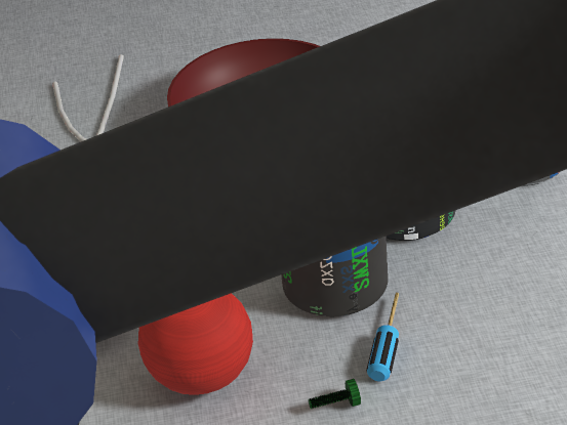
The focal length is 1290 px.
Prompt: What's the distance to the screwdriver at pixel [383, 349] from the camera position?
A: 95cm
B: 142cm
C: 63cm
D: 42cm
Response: A

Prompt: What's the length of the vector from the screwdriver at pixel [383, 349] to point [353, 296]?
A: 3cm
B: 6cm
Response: B

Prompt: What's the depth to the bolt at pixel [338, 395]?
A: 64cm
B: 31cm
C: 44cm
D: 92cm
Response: D

